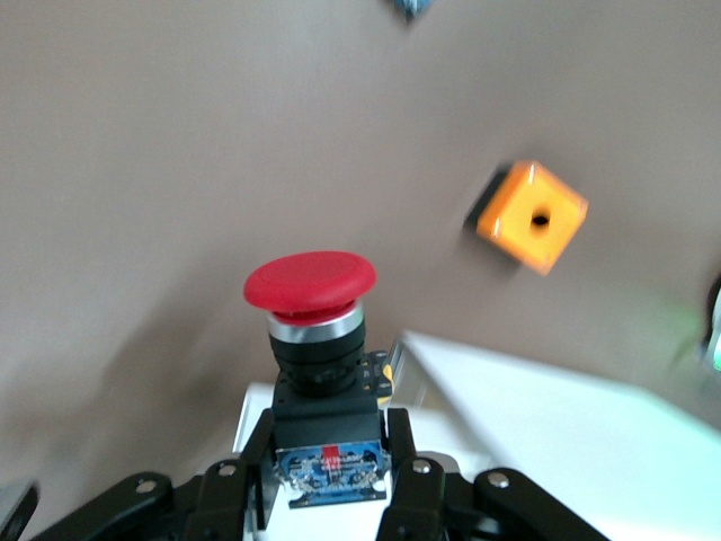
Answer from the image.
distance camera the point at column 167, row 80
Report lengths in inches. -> Estimated at 14.8 in.
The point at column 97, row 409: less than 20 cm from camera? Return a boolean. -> False
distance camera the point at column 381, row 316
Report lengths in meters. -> That's 0.472 m.
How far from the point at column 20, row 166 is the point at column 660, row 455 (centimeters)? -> Somewhere around 59.3 cm.
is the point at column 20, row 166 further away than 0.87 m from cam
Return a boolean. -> False
